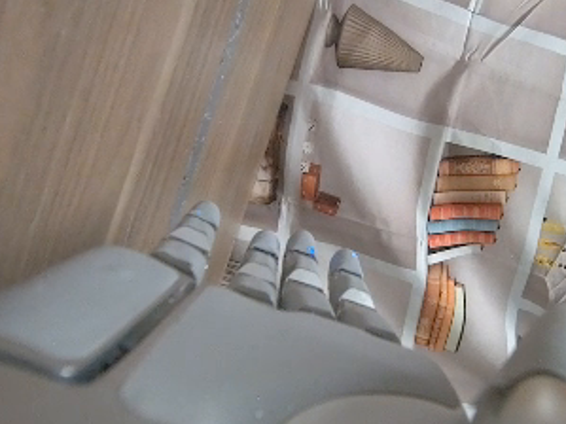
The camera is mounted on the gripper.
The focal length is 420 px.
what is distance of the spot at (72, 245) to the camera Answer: The camera is 20.9 cm from the spot at (72, 245).
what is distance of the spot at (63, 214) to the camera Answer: The camera is 19.4 cm from the spot at (63, 214).
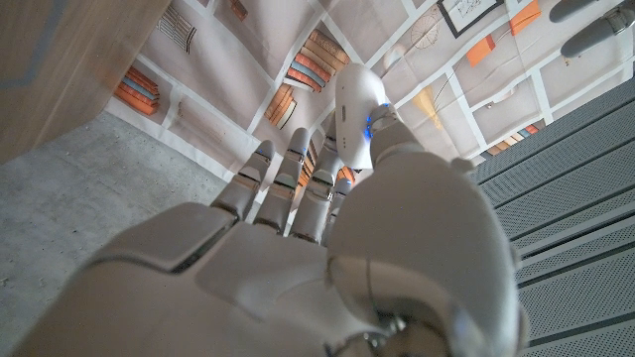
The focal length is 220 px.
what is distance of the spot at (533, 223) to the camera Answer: The camera is 114.6 cm from the spot at (533, 223).
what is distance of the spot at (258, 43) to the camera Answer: The camera is 52.8 cm from the spot at (258, 43).
